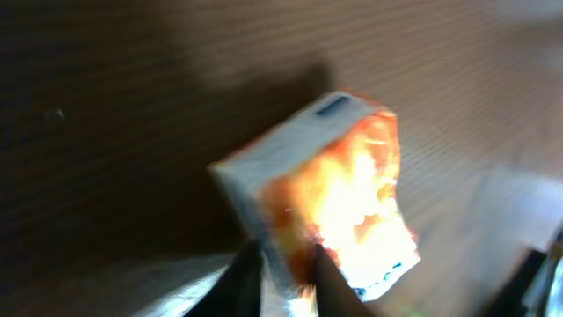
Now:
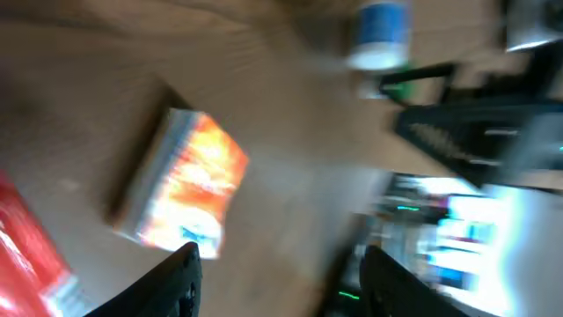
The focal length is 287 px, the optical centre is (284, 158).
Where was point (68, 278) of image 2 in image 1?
out of view
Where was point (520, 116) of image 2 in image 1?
out of view
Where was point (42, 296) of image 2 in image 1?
out of view
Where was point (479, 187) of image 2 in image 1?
moved
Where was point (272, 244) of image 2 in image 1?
hidden
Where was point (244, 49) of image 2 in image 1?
out of view
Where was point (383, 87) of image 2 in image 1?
out of view
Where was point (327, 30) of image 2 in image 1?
out of view
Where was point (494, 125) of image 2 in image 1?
out of view
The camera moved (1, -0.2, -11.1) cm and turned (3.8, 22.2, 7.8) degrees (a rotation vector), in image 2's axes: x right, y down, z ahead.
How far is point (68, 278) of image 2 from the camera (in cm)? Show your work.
In image 1: out of view, so can't triangulate
Depth ≈ 11.9 cm
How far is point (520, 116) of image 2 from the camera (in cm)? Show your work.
In image 1: out of view, so can't triangulate
Depth ≈ 16.1 cm
